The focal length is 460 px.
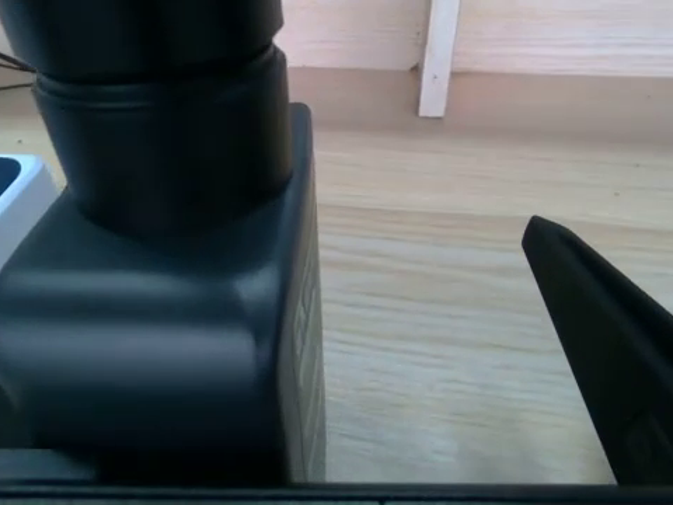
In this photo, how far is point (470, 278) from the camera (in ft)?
0.648

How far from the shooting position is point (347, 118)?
1.081ft

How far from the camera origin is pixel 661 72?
1.147 feet

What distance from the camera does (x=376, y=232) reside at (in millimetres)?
224

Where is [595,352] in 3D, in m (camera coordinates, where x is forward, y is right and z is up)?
(0.094, 0.051, -0.020)

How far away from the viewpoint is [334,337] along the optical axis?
0.174m

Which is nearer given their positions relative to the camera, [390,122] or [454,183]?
[454,183]

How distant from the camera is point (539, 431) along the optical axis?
144 mm

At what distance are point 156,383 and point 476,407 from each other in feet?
0.417

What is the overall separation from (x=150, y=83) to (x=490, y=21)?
1.170 ft

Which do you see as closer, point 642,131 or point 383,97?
point 642,131

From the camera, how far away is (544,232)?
0.115m

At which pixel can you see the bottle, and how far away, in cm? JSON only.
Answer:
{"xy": [163, 281], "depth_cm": 4.7}

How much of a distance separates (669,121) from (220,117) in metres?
0.346

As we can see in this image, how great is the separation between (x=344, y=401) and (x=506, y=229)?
0.123 meters

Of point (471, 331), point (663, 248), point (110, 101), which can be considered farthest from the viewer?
point (663, 248)

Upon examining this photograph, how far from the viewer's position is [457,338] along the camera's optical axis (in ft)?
0.565

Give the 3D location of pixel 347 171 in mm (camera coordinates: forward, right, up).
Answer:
(270, 6, 47)
